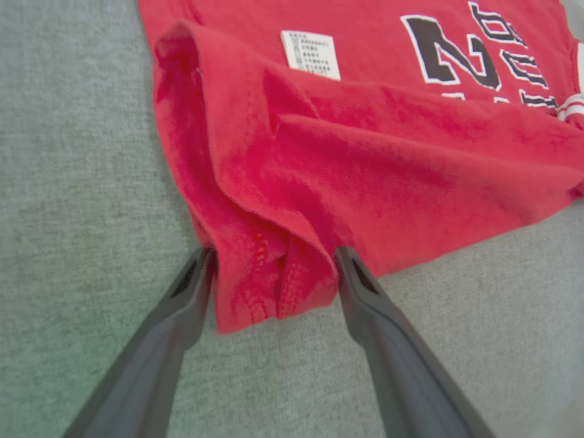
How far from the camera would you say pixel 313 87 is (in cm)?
12.1

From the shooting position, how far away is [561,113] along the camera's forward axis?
0.219m

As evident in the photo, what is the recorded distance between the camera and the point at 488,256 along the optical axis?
0.163 meters

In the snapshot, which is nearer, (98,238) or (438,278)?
(98,238)

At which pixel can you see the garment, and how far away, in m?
(395, 158), 0.127 m

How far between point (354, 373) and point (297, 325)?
1.22 inches

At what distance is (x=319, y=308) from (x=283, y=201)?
0.040m

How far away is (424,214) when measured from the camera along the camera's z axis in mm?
140

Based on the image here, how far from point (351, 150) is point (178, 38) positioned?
0.073 m

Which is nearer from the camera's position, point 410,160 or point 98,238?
point 98,238

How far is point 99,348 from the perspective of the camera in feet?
0.262

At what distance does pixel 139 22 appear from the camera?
0.324ft

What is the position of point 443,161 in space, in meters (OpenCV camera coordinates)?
(0.066, -0.026, 0.138)

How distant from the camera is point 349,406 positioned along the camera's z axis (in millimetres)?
113

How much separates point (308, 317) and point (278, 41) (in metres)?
0.109

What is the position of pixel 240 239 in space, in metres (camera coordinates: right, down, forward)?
(-0.017, 0.007, 0.096)

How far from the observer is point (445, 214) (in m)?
0.145

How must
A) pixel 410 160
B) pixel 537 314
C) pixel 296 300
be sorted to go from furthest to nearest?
1. pixel 537 314
2. pixel 410 160
3. pixel 296 300
